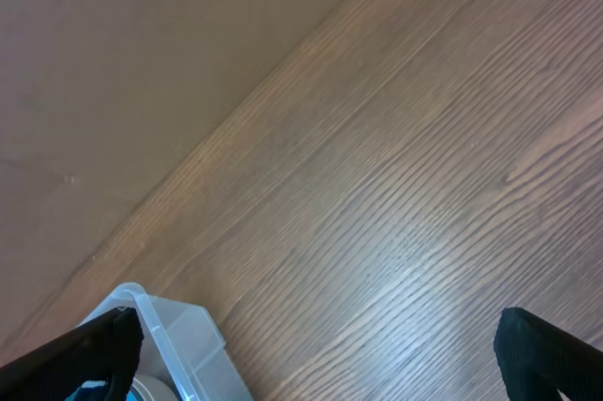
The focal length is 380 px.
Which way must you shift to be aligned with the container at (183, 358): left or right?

left

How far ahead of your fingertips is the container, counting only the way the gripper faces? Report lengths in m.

0.205

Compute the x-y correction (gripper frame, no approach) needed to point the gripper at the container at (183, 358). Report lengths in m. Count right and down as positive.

[-0.134, 0.245]

